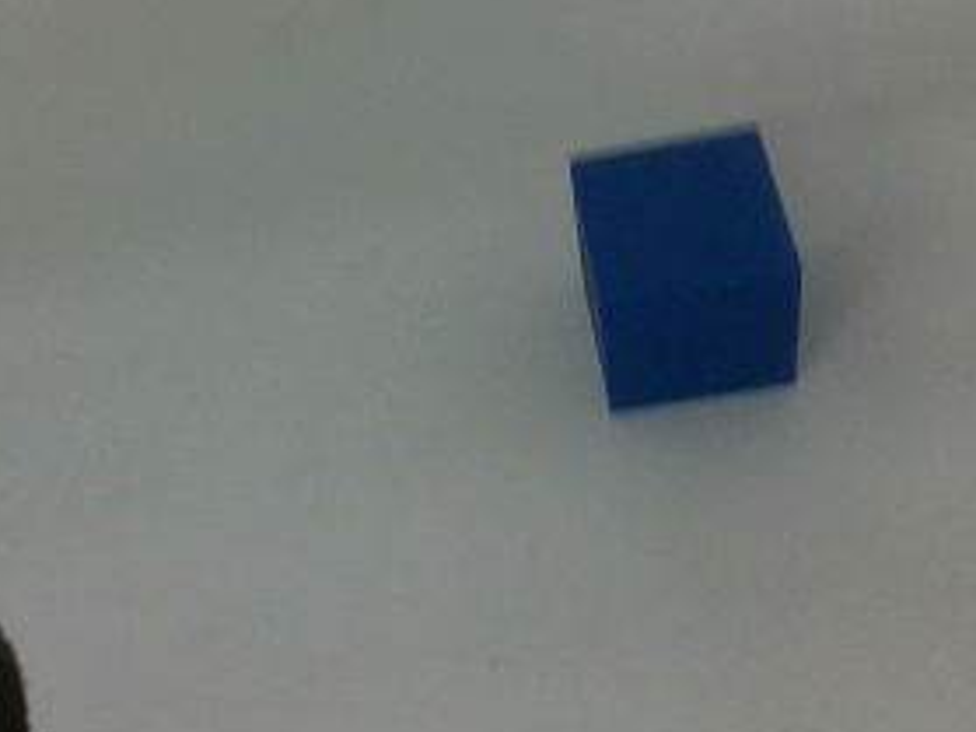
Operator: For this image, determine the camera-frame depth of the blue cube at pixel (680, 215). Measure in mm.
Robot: 385 millimetres
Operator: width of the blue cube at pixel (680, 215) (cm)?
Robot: 5.0 centimetres
